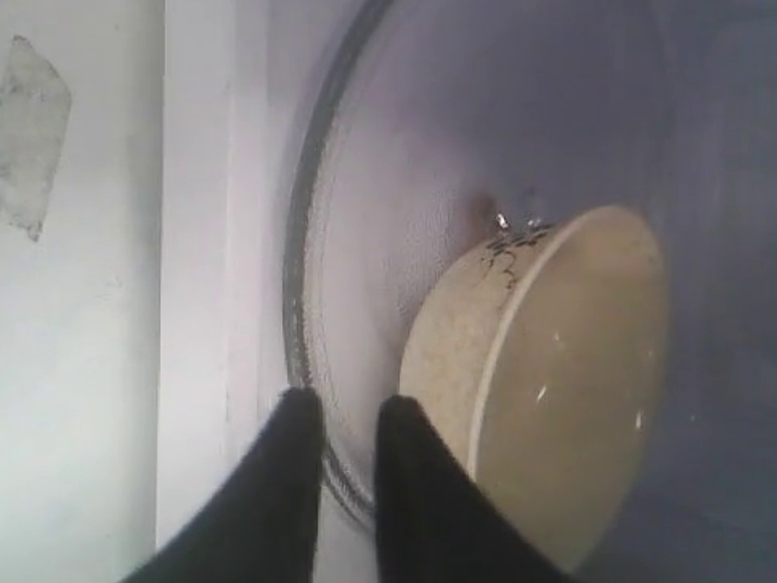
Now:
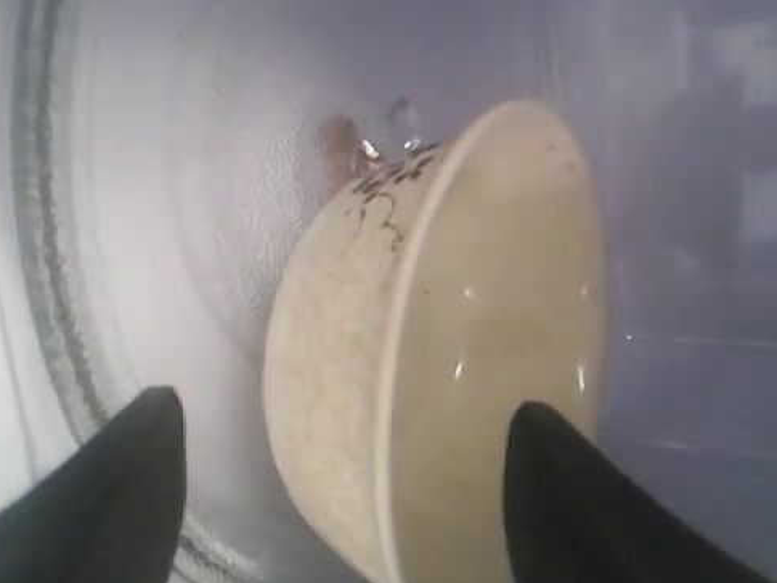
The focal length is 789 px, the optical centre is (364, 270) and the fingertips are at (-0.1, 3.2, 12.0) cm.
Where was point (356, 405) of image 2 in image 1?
[466, 381]
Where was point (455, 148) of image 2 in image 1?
[562, 230]
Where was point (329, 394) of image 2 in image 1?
[450, 370]
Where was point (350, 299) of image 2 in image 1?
[474, 314]
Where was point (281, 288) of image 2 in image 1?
[426, 301]
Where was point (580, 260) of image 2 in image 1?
[650, 332]
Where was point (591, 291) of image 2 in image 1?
[656, 355]
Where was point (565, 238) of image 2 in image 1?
[641, 312]
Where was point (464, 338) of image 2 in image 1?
[549, 370]
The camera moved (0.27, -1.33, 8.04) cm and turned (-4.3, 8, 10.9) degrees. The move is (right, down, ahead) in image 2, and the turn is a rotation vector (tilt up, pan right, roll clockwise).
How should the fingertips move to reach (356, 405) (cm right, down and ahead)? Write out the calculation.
Same point in image 1: (466, 381)
Lens distortion: small
Corrected for the turn = (466, 381) rotated by (4.3, -8, -10.9) degrees = (369, 310)
Shift in y = 310 − 405 = -95 px
Pixels from centre = 310 − 270 = 40 px
Depth = (focal length × move down − pixels from centre × move ahead) / shift = (789 × (-1.33) − 40 × 8.04) / (-95) = (-1049.37 − 321.6) / (-95) = -1370.97 / (-95) = 14.4 cm
Right of the camera = (x − centre x) × depth / focal length = (356 − 364) × 14.4 / 789 = -0.1 cm
Down from the camera = (y − centre y) × depth / focal length = (405 − 270) × 14.4 / 789 = 2.5 cm
From the fingertips = (right, down, depth) − fingertips = (-0.1, 2.5, 14.4) − (-0.1, 3.2, 12.0) = (0.0, -0.7, 2.4) cm
Is that point where the fingertips would close? no
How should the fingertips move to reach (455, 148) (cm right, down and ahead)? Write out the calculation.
Same point in image 1: (562, 230)
Lens distortion: small
Corrected for the turn = (562, 230) rotated by (4.3, -8, -10.9) degrees = (433, 146)
Shift in x = 433 − 455 = -22 px
Pixels from centre = 433 − 364 = 69 px
Depth = (focal length × move right − pixels from centre × move ahead) / shift = (789 × 0.27 − 69 × 8.04) / (-22) = (213.03 − 554.76) / (-22) = -341.73 / (-22) = 15.5 cm
Right of the camera = (x − centre x) × depth / focal length = (455 − 364) × 15.5 / 789 = 1.8 cm
Down from the camera = (y − centre y) × depth / focal length = (148 − 270) × 15.5 / 789 = -2.4 cm
From the fingertips = (right, down, depth) − fingertips = (1.8, -2.4, 15.5) − (-0.1, 3.2, 12.0) = (1.9, -5.6, 3.5) cm
Is that point where the fingertips would close? no
